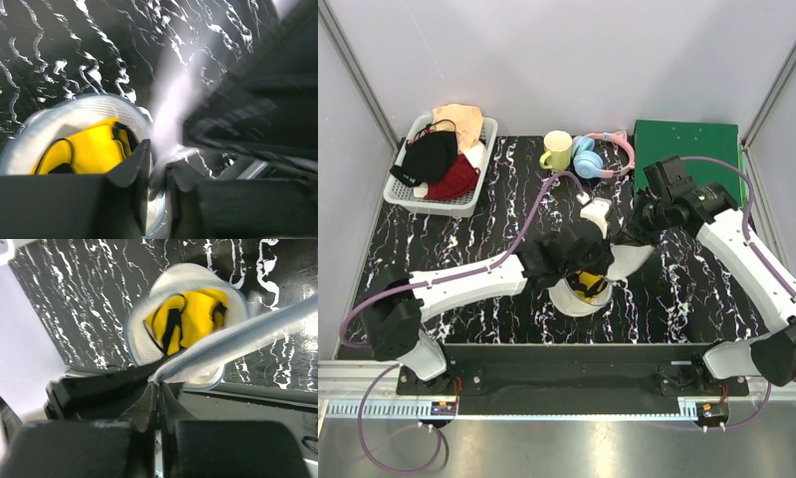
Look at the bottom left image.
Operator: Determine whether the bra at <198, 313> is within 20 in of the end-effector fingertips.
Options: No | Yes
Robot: Yes
